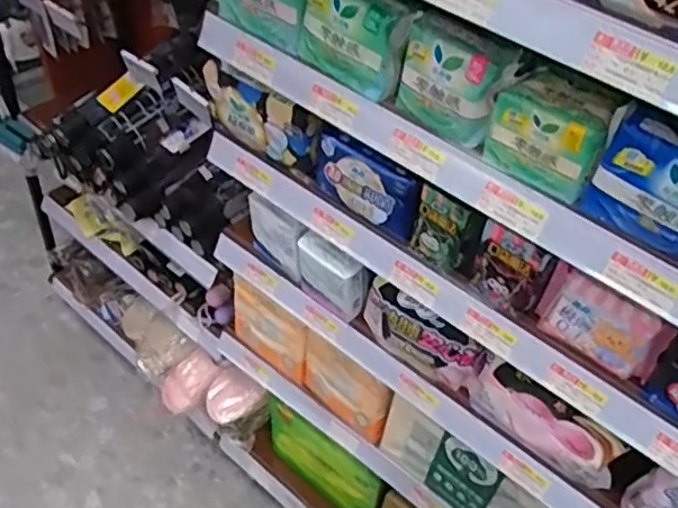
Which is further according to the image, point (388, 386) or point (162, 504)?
point (162, 504)

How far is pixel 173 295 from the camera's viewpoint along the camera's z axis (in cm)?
143.9

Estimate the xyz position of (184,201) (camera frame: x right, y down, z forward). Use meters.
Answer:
(-0.268, -0.091, 1.196)

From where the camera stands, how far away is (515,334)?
29.66 inches

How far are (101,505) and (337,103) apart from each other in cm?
128.9

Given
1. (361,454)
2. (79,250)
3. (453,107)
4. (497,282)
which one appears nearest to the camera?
(453,107)

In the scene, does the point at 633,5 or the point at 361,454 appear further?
the point at 361,454

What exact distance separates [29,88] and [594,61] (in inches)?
58.54

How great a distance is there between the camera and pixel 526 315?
750mm

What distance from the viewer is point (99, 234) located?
1563 mm

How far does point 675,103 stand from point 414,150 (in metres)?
0.254

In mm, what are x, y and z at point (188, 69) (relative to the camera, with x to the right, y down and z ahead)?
(-267, -327, 1216)

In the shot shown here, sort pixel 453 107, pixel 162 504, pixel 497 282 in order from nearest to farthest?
pixel 453 107 → pixel 497 282 → pixel 162 504

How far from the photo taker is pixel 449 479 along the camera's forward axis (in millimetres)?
1037

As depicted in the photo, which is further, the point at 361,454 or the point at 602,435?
the point at 361,454

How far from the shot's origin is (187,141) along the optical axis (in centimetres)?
124.3

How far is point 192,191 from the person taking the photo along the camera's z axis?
119.4cm

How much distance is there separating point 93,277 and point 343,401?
0.907 meters

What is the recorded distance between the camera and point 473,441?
3.009ft

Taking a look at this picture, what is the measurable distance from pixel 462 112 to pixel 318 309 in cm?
46.8

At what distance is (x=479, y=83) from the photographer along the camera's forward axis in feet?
2.013

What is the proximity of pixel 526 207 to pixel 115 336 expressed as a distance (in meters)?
1.350

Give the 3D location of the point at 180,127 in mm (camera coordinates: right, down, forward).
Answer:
(-287, -229, 1246)
